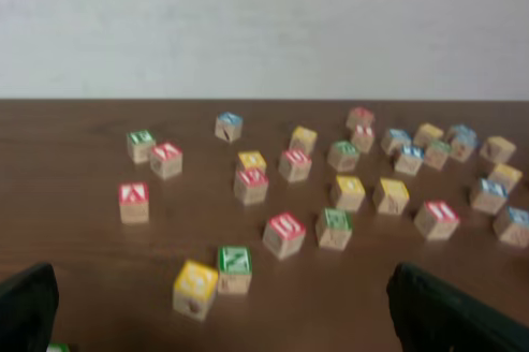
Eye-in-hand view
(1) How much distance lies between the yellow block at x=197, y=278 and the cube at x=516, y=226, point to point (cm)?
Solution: 38.1 cm
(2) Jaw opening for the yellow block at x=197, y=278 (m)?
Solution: 0.033 m
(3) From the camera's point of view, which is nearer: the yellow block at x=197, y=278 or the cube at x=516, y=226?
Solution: The yellow block
